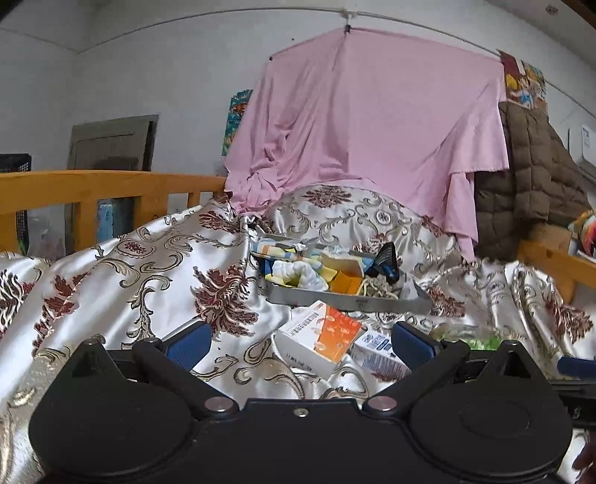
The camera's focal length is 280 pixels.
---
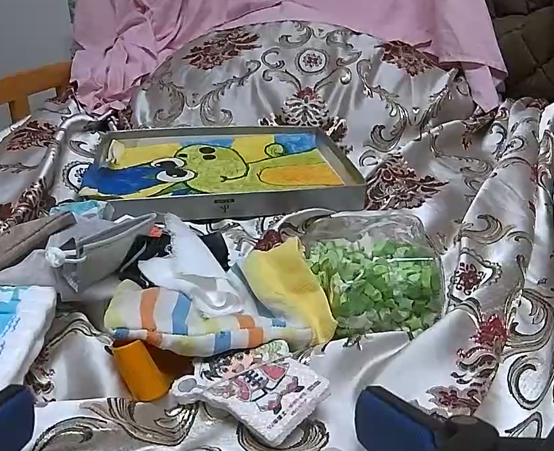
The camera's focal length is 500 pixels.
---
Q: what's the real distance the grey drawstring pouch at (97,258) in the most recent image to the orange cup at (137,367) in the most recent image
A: Straight line: 105 millimeters.
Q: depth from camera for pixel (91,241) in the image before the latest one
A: Maybe 422 millimeters.
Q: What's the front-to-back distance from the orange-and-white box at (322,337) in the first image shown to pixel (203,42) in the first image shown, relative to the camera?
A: Around 912 millimeters, I think.
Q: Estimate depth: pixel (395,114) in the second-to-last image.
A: Maybe 1156 millimeters.
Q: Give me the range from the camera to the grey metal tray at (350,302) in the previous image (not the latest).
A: Somewhere near 508 millimeters.
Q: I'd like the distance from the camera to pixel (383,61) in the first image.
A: Pixel (383,61) in the first image sits about 1123 millimeters away.
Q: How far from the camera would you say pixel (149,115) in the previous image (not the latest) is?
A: Maybe 1366 millimeters.
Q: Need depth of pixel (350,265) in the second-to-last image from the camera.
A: Approximately 575 millimeters.
